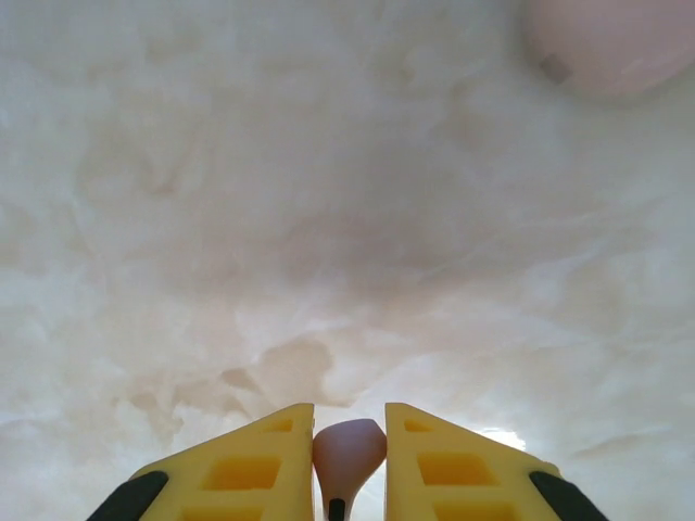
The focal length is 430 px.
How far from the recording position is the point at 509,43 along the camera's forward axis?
132mm

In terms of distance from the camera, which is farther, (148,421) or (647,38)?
(148,421)

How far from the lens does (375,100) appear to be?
136 mm

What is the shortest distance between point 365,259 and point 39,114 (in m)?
0.122

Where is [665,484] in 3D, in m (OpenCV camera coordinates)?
(0.108, 0.075, 0.144)

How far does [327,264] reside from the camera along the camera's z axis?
144 millimetres

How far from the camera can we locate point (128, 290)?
15.0 cm

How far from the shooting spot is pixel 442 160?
0.137 m

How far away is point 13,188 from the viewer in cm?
14.8

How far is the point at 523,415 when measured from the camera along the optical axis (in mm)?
145

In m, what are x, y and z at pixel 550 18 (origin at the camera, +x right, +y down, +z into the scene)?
(0.059, -0.072, 0.123)

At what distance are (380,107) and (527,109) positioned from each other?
0.046 meters

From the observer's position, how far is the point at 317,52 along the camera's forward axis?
0.446 feet

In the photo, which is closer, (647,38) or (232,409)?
(647,38)

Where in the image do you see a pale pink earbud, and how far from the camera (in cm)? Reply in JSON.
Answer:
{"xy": [348, 449], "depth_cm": 8.9}

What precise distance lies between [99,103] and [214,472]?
0.132 m

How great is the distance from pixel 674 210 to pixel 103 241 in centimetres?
19.0

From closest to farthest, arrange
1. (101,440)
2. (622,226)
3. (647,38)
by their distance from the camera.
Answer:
1. (647,38)
2. (622,226)
3. (101,440)
